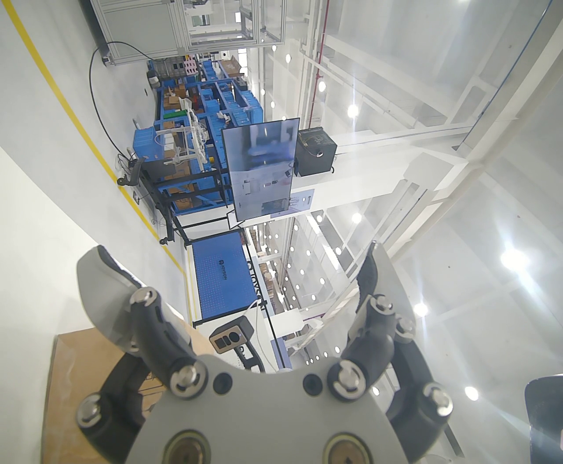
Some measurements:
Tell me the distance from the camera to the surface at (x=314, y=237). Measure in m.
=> around 6.80 meters
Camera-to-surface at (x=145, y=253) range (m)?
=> around 2.15 meters
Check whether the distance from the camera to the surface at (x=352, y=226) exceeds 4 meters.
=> yes
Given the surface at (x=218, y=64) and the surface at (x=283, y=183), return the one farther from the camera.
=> the surface at (x=218, y=64)
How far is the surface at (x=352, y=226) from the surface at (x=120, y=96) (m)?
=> around 5.44 meters
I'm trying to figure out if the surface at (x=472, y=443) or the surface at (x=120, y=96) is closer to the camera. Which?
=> the surface at (x=120, y=96)
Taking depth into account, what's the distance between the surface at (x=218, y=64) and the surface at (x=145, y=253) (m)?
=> around 5.16 meters
